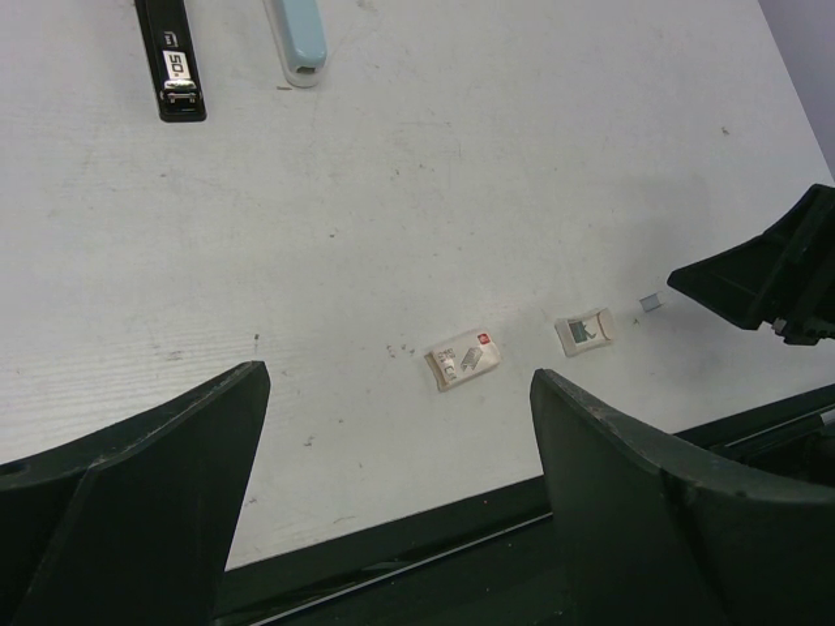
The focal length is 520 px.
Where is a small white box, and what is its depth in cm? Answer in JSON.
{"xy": [465, 357], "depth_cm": 38.7}
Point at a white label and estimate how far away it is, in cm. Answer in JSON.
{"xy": [175, 59], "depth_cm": 34.8}
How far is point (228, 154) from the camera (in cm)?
38.0
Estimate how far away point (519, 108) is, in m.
0.500
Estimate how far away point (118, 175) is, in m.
0.348
